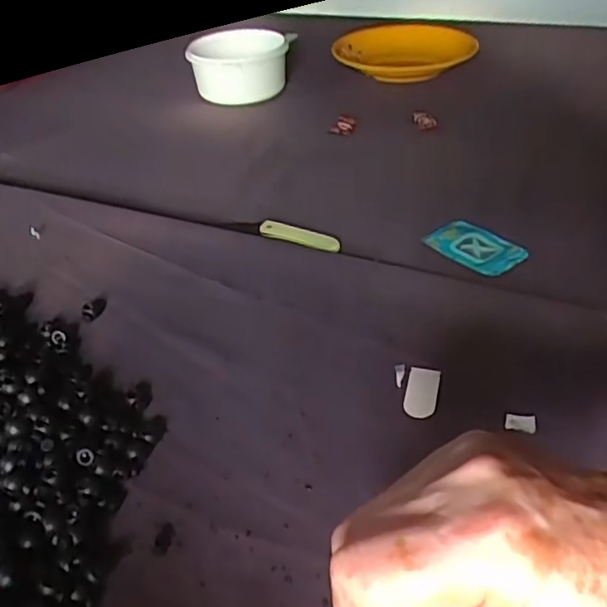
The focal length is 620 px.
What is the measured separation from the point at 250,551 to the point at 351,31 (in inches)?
34.41

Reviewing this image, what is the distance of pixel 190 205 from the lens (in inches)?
29.24

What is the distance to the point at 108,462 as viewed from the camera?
0.415 meters

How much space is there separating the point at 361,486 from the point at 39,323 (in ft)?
1.056

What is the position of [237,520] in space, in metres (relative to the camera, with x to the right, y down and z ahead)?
(-0.042, 0.138, 0.395)

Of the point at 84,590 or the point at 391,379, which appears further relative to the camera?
the point at 391,379

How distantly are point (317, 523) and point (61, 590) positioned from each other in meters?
0.152

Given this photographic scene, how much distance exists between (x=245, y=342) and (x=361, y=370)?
10.1 centimetres

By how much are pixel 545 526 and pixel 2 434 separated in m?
0.367

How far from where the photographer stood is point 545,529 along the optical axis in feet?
0.575

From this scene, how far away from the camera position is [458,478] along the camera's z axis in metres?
0.189

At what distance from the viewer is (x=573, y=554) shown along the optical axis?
0.174 metres

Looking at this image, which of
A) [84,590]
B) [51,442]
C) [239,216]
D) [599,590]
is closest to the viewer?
[599,590]

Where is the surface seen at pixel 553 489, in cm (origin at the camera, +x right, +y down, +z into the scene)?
(7.7, 5.7, 19.0)

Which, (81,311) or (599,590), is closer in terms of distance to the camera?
(599,590)

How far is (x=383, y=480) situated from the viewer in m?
0.416

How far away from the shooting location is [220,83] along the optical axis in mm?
930

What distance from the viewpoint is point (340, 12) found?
109.8cm

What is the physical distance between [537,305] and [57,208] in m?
0.510

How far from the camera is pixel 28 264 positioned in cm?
62.8

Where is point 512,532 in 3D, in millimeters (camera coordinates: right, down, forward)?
(57, 63, 169)

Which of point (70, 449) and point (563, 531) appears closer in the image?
point (563, 531)

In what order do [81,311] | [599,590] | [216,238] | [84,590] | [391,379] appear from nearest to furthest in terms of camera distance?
1. [599,590]
2. [84,590]
3. [391,379]
4. [81,311]
5. [216,238]
